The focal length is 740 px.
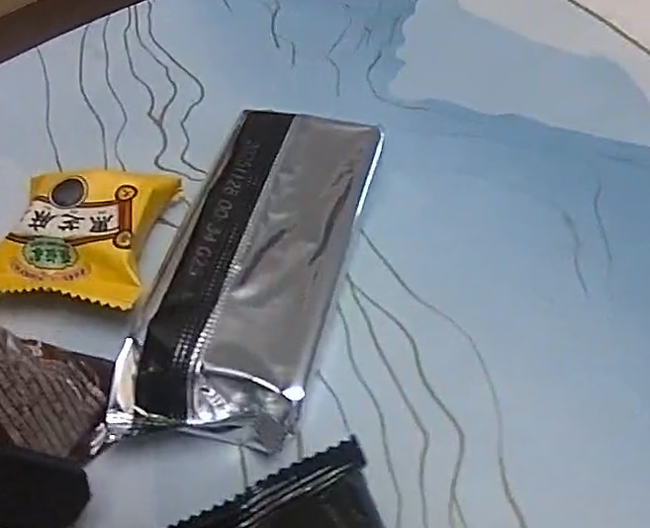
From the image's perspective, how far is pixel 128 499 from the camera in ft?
0.571

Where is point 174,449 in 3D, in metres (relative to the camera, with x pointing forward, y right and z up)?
(0.183, -0.039, -0.047)

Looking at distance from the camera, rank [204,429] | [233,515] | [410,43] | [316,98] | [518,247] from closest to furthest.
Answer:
1. [233,515]
2. [204,429]
3. [518,247]
4. [316,98]
5. [410,43]

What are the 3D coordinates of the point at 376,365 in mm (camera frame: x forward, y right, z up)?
(198, 14, -27)

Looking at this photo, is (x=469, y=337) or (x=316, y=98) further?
(x=316, y=98)

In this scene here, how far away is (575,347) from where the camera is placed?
20.2cm

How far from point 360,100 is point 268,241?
0.311 ft

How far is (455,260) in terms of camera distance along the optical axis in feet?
0.728

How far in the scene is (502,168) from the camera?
24.8 cm

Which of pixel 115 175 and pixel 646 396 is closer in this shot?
pixel 646 396

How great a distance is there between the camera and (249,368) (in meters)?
0.175

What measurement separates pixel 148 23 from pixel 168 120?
73 mm

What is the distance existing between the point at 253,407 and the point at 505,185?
0.396ft

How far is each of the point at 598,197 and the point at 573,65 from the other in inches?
3.10

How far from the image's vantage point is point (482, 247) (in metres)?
0.225

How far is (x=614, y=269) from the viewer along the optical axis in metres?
0.221

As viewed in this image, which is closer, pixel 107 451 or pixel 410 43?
pixel 107 451

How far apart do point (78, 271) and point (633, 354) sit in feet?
0.524

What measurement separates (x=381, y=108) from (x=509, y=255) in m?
0.079

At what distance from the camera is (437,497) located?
0.571 ft

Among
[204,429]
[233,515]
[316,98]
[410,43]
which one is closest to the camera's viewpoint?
[233,515]

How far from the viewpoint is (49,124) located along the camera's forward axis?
0.879ft

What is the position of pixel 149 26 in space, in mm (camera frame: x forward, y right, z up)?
(308, -76, 107)
